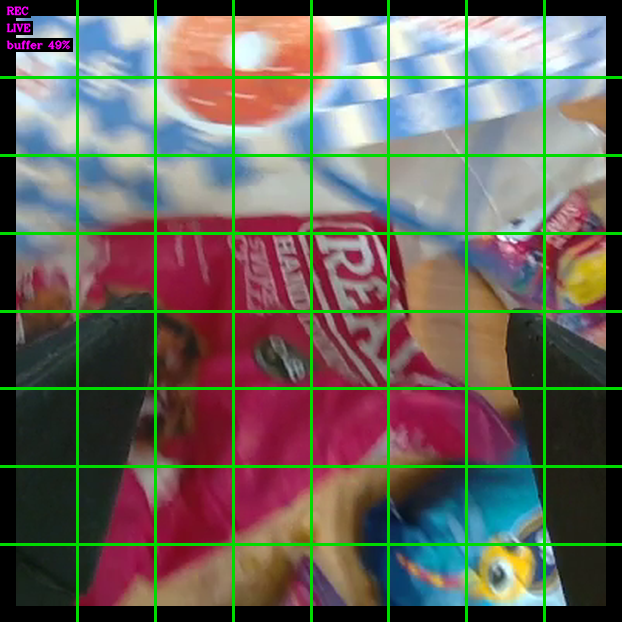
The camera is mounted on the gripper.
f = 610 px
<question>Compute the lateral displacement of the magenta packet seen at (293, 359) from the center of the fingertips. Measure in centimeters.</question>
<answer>Left: 1.7 cm</answer>
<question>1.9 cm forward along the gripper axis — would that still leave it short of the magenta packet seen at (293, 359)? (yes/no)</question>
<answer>Yes</answer>
